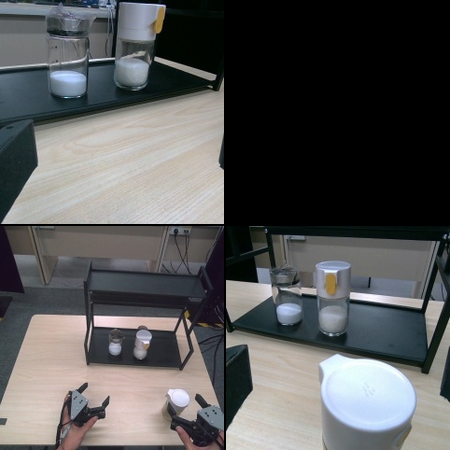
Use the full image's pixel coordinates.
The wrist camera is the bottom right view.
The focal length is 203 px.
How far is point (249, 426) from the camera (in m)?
0.248
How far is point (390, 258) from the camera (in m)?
1.559
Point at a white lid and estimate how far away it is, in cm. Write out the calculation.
Position in the image: (367, 405)
Edges: (321, 402), (415, 402)
Apparent size = 415 − 321 = 94 px
True size ≈ 5.5 cm
Depth = focal length × true size / apparent size = 203 × 5.5 / 94 = 11.9 cm
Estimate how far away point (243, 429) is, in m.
0.246
